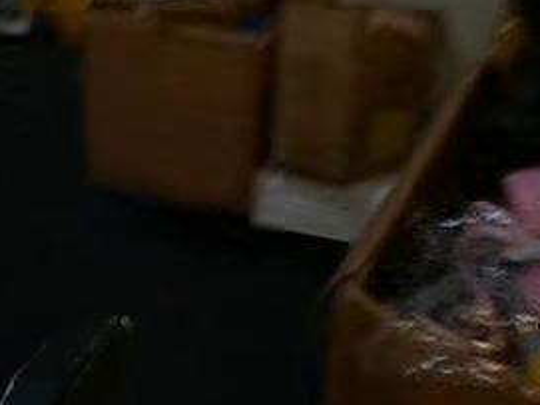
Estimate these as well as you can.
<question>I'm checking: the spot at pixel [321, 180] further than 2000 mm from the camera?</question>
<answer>no</answer>
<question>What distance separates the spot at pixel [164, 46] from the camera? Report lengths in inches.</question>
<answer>It's about 40.9 in away.</answer>
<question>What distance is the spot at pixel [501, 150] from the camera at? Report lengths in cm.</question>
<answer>Somewhere near 79.5 cm.</answer>
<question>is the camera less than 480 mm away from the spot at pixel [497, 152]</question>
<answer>no</answer>
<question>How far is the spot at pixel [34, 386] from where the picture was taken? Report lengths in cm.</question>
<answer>Around 8.5 cm.</answer>
